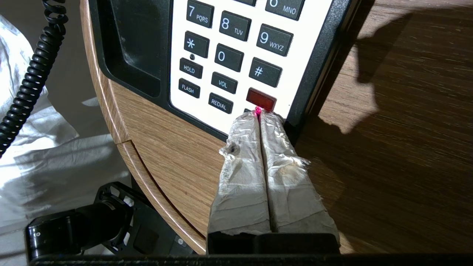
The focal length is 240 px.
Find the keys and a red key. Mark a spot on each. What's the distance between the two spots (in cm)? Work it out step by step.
Keys: at (229, 55), depth ≈ 11.0 cm
Red key: at (261, 99), depth ≈ 11.3 cm
Gap across the image ≈ 2.5 cm
Depth gap = 11.3 - 11.0 = 0.3 cm
Straight-line distance = sqrt(gap across the image^2 + depth gap^2) = sqrt(2.5^2 + 0.3^2) = 2.5 cm
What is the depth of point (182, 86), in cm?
13.4
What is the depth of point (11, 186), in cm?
49.0
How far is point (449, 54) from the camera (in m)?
0.099
